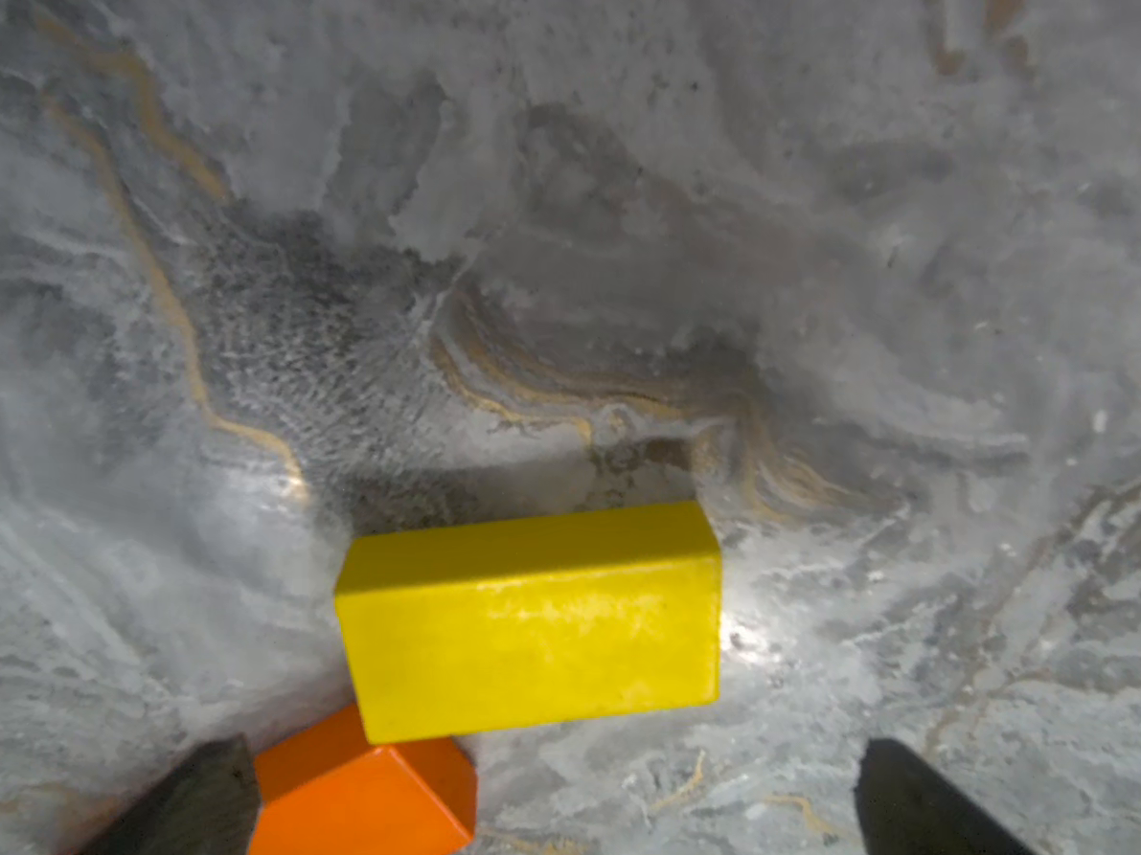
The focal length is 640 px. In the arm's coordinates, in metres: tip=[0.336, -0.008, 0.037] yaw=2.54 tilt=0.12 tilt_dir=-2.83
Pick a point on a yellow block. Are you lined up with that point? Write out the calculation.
Yellow block: pixel (553, 618)
Going straight down, the gripper lands at: (550, 713)
Offset right in the image ≈ 0.000 m
Offset up in the image ≈ 0.018 m
Image right, in the arm's axes = (cos(yaw), sin(yaw)) = (cos(2.54), sin(2.54)) = (-0.824, 0.566)
Image up, in the arm's axes = (-sin(yaw), cos(yaw)) = (-0.566, -0.824)
Move = offset right * image right + offset up * image up = 0.000 * (-0.824, 0.566) + 0.018 * (-0.566, -0.824) = (-0.010, -0.015) m
Goal = tip + move = (0.336, -0.008) + (-0.010, -0.015) = (0.326, -0.023) m
Length of the move = sqrt((-0.010)^2 + (-0.015)^2) = 0.018 m
Lined up (within 0.02 m)? 0.018 < 0.02, so yes
